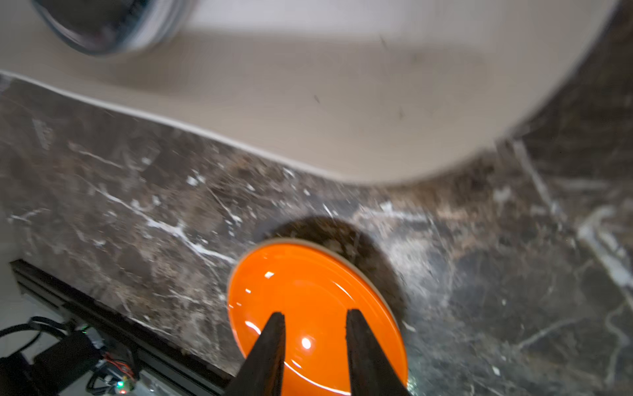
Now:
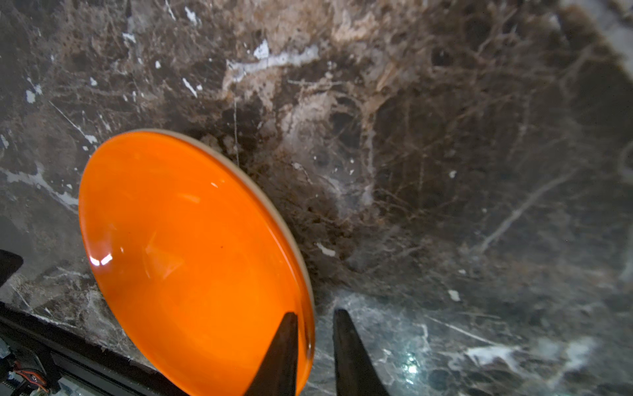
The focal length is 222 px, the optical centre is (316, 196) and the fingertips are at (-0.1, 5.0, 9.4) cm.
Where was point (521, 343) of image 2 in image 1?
out of view
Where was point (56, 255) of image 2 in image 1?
[172, 281]
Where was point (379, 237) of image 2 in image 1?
[449, 326]
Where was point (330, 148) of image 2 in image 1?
[424, 269]
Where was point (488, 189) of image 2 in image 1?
[526, 315]
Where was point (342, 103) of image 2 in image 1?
[436, 247]
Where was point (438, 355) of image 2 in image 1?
out of view
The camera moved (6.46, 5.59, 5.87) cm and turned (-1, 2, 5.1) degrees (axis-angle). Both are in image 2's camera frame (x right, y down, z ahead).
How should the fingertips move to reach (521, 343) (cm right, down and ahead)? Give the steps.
Match in image 1: out of view, so can't triangulate
Depth ~ 9.1 cm
Right of the camera ~ 8.4 cm
Down from the camera ~ 5.7 cm
Offset = (right, down, depth) - fingertips = (8.4, 5.7, 9.1) - (-0.1, 5.0, 9.4) = (8.5, 0.7, -0.3) cm
Between the fingers? no
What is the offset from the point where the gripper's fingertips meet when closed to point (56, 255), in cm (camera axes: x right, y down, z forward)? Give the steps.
Match in image 1: (172, 281)
Lens distortion: small
Corrected for the turn = (172, 281) rotated by (1, -2, -5.1) degrees = (170, 291)
Parallax in x = 170 - 56 = 114 px
Pixels from centre = 170 - 316 = -146 px
Depth = (focal length * move right - pixels from centre * move ahead) / parallax = (222 * 6.46 - (-146) * 5.87) / 114 = (1434.12 - (-857.02)) / 114 = 2291.14 / 114 = 20.1 cm
Right of the camera ~ -23.7 cm
Down from the camera ~ 5.0 cm
Offset = (right, down, depth) - fingertips = (-23.7, 5.0, 20.1) - (-0.1, 5.0, 9.4) = (-23.6, 0.0, 10.7) cm
Between the fingers? no
